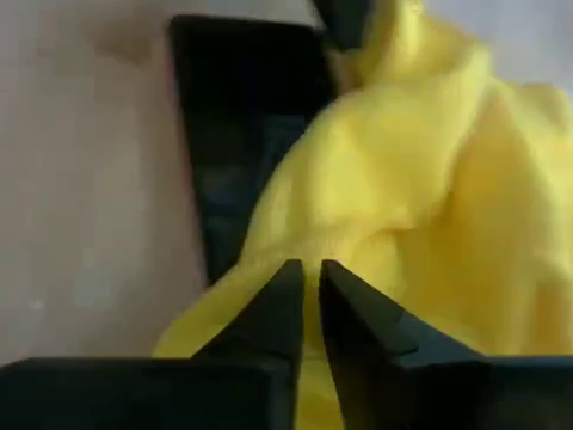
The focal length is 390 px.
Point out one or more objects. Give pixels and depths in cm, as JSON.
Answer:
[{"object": "black phone", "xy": [244, 131], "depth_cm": 15.3}]

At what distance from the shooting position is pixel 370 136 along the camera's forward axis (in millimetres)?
132

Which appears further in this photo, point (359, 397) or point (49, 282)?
point (49, 282)

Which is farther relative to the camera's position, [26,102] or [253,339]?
[26,102]

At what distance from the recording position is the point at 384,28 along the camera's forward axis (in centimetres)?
15.8

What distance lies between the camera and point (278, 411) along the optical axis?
4.5 centimetres

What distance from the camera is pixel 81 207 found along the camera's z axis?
0.125 metres

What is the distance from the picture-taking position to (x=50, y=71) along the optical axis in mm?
135

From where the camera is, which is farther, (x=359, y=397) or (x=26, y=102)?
(x=26, y=102)

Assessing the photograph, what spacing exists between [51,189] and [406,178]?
0.118 meters

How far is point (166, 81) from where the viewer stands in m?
0.149

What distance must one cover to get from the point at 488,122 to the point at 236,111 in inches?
4.02

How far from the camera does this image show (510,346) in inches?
5.21

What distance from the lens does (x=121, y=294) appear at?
4.75 inches

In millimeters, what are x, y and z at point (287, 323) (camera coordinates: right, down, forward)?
(0, 19, 70)

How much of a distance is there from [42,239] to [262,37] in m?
0.119

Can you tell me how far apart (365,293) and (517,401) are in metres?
0.047

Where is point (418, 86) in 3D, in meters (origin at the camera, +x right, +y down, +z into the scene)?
(0.048, -0.047, 0.142)
